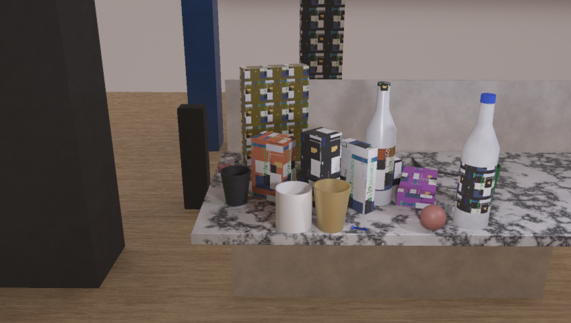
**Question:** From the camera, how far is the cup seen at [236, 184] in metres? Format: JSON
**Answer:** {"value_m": 1.19}

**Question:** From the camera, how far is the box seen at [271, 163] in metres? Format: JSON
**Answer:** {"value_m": 1.21}

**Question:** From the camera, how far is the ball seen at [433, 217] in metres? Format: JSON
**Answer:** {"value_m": 1.08}

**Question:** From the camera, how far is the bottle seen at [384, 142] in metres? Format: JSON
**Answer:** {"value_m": 1.17}

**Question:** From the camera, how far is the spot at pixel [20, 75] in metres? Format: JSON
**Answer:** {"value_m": 1.79}

